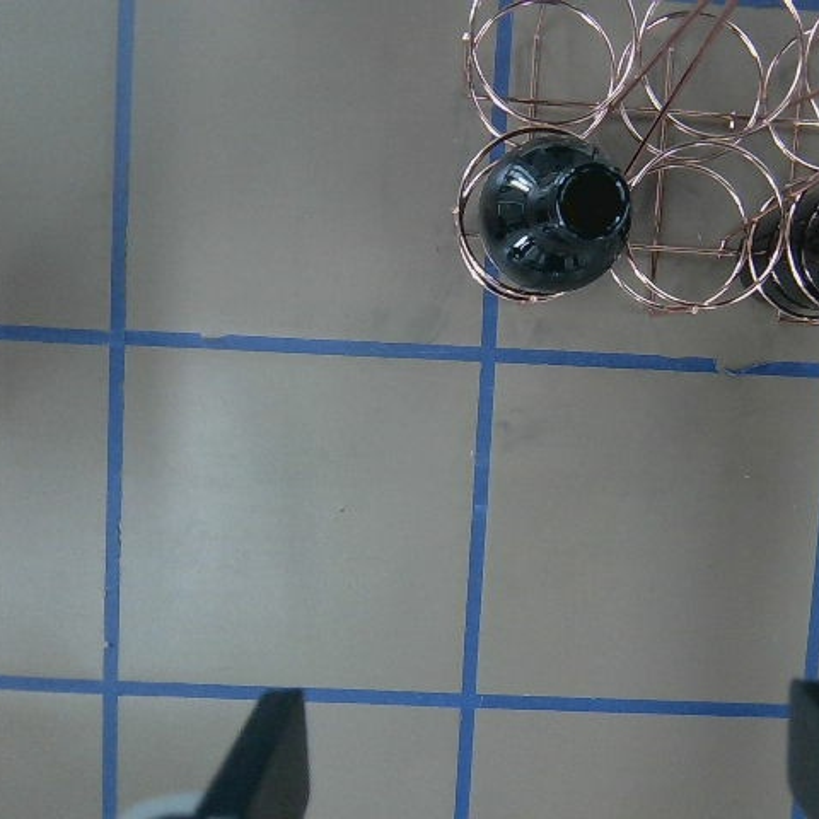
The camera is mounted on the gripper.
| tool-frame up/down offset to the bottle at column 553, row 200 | 4.6 inches up |
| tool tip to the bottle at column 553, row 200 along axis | 5.2 inches |
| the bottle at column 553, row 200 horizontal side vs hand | Right |
